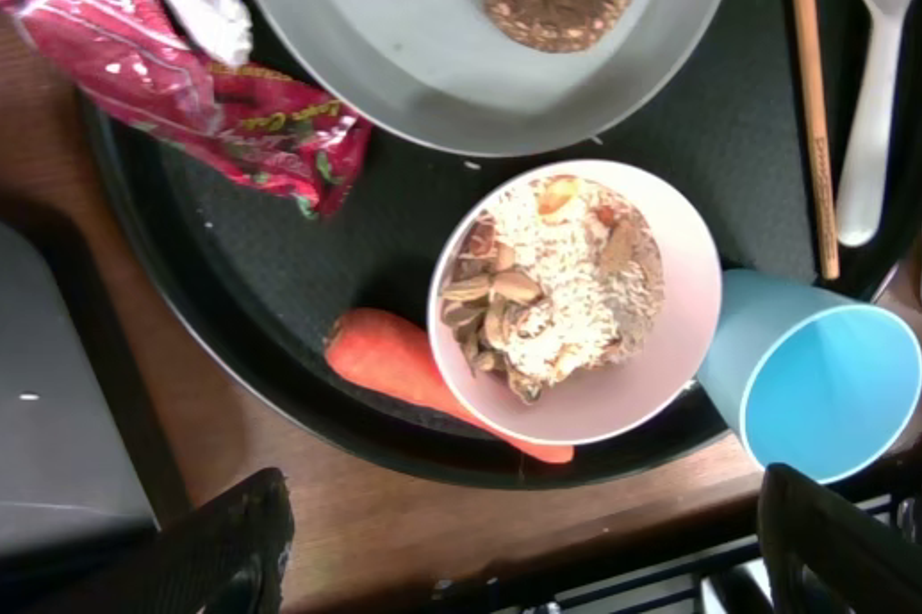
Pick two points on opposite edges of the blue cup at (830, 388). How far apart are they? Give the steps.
Actual size ≈ 8.2 cm
Endpoints: (706, 355), (911, 410)
Size in the image = √((911 - 706)² + (410 - 355)²) = 212 px
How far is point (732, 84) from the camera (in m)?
0.259
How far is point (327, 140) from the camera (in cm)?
22.5
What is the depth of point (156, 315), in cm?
24.8
